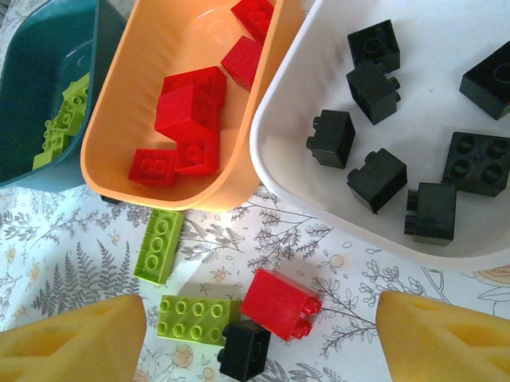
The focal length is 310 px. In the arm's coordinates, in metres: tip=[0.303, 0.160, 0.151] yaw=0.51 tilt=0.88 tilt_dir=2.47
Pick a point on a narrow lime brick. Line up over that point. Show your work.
Narrow lime brick: at (199, 320)
Where the gripper would land: (345, 306)
Gap right in the image ≈ -0.104 m
Gap up in the image ≈ -0.007 m
Image right, in the arm's axes = (cos(yaw), sin(yaw)) = (cos(0.51), sin(0.51)) = (0.873, 0.488)
Image up, in the arm's axes = (-sin(yaw), cos(yaw)) = (-0.488, 0.873)
Move = gap right * image right + gap up * image up = -0.104 * (0.873, 0.488) + (-0.007) * (-0.488, 0.873) = (-0.087, -0.057) m
Goal = tip + move = (0.303, 0.160) + (-0.087, -0.057) = (0.216, 0.103) m
Length of the move = sqrt((-0.087)^2 + (-0.057)^2) = 0.104 m
Lined up already (within 0.02 m)? 0.104 >= 0.02, so no
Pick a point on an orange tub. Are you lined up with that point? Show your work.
Orange tub: at (172, 36)
Where the gripper would land: (345, 306)
Gap right in the image ≈ -0.143 m
Gap up in the image ≈ 0.276 m
Image right, in the arm's axes = (cos(yaw), sin(yaw)) = (cos(0.51), sin(0.51)) = (0.873, 0.488)
Image up, in the arm's axes = (-sin(yaw), cos(yaw)) = (-0.488, 0.873)
Move = gap right * image right + gap up * image up = -0.143 * (0.873, 0.488) + 0.276 * (-0.488, 0.873) = (-0.260, 0.171) m
Goal = tip + move = (0.303, 0.160) + (-0.260, 0.171) = (0.043, 0.331) m
Length of the move = sqrt((-0.260)^2 + 0.171^2) = 0.311 m
Lined up (within 0.02 m)? 0.311 >= 0.02, so no
